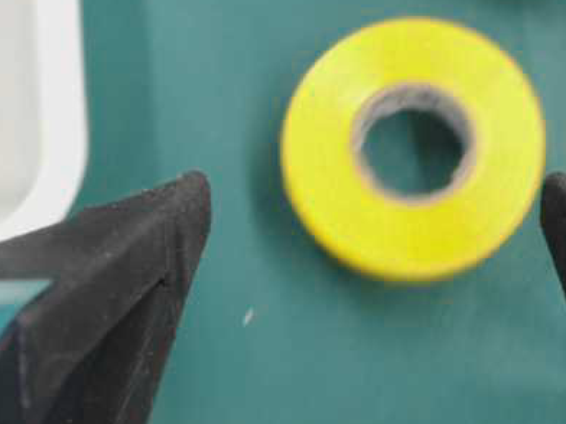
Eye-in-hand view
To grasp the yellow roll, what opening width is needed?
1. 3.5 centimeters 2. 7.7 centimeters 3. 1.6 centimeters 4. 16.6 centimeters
2
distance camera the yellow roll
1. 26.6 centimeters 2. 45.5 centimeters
1
